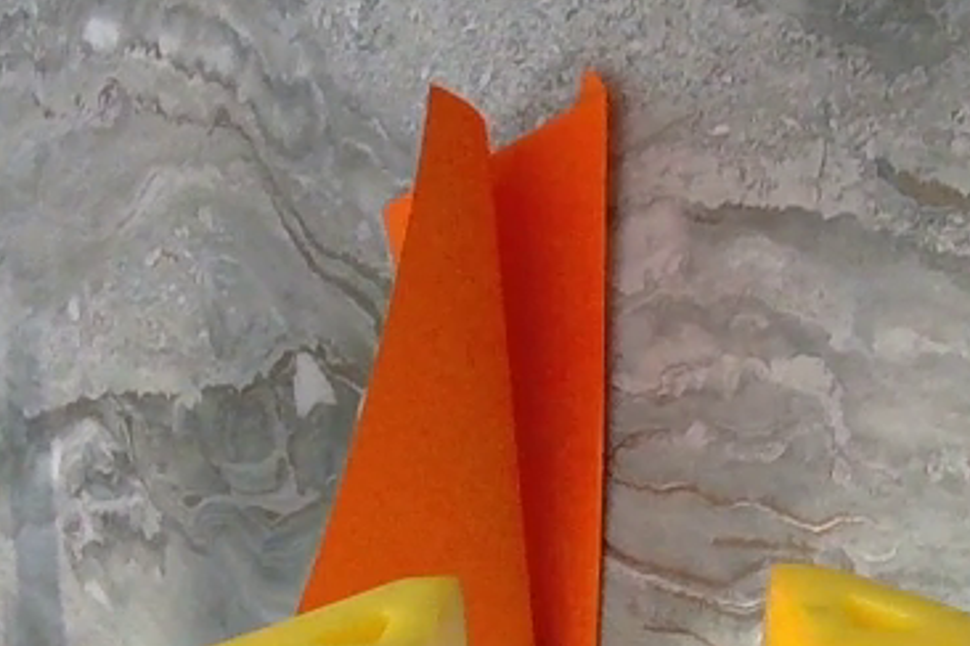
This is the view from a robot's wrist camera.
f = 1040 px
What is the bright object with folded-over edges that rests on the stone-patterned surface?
It appears to be a folded piece of orange paper or felt-like material.
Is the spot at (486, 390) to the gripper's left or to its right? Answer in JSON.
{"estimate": "left"}
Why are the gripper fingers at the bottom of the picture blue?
They are yellow, not blue.
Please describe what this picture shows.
The picture shows a folded orange sheet-like object lying on a grey, marble-patterned surface, with two yellow gripper fingers visible at the bottom edge.
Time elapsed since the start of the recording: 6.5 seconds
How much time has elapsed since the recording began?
6.5 seconds
